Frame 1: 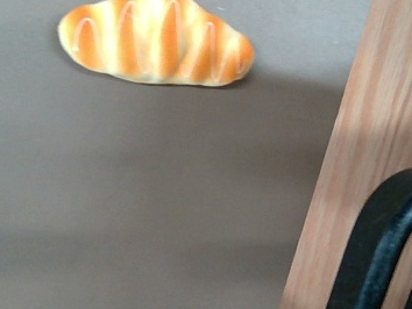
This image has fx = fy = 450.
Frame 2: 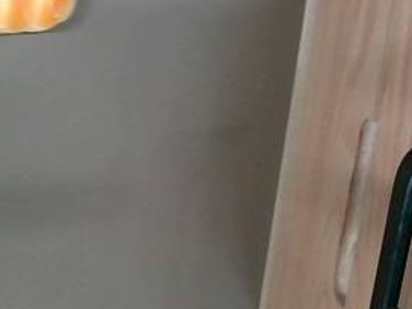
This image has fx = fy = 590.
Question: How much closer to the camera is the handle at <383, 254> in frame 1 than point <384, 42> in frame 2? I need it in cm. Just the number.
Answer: 23.8

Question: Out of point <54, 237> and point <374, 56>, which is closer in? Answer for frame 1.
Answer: point <374, 56>

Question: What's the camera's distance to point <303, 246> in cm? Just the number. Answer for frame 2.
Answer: 45.2

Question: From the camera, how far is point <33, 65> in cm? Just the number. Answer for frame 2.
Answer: 46.0

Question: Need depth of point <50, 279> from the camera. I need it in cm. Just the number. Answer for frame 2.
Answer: 51.3

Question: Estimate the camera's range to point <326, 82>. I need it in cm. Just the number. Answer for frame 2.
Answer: 42.8

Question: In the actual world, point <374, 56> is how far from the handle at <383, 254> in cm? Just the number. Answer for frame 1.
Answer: 11.0

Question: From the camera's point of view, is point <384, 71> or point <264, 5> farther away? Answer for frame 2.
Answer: point <264, 5>

